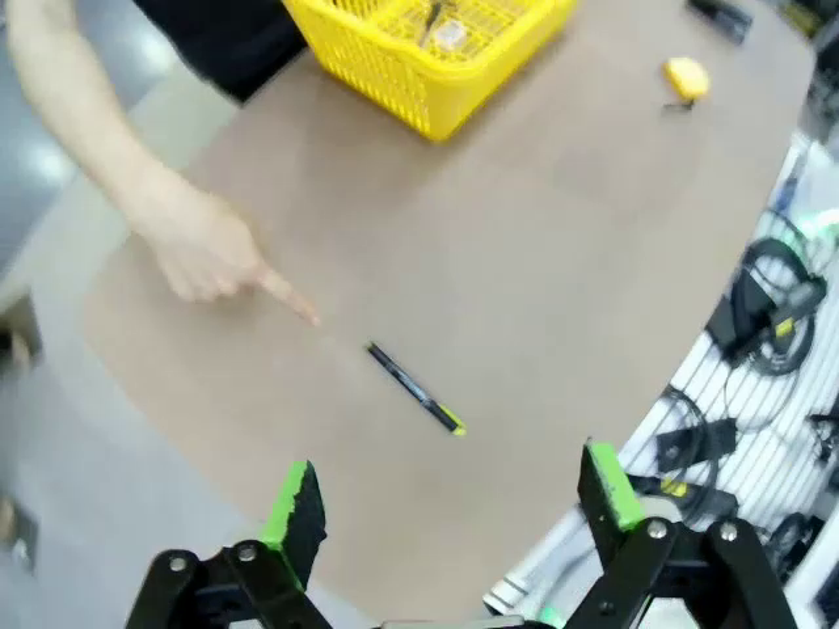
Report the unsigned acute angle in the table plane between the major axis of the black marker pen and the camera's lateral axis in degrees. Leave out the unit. 44
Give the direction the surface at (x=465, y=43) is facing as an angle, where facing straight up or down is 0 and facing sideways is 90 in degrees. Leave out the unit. 2
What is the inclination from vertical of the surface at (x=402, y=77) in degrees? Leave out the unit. 9
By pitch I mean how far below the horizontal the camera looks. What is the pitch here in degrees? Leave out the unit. 83
